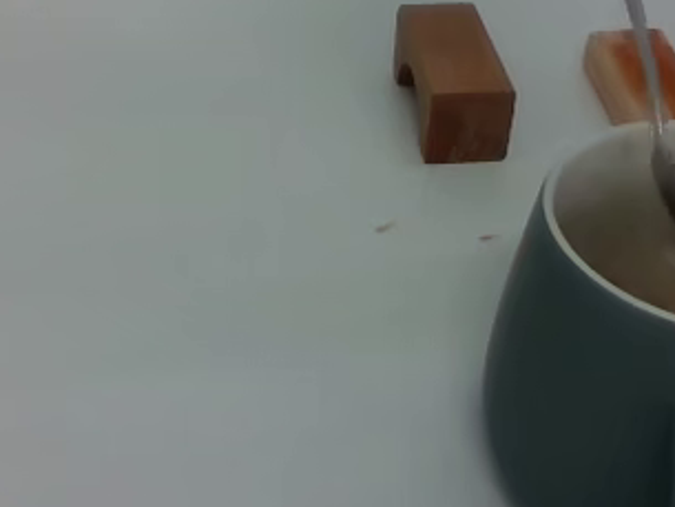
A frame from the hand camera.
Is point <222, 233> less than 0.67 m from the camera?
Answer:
yes
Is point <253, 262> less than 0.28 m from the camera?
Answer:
no
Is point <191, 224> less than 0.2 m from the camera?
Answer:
no
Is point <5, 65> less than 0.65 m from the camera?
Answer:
yes
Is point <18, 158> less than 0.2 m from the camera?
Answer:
no
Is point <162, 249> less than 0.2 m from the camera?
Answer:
no
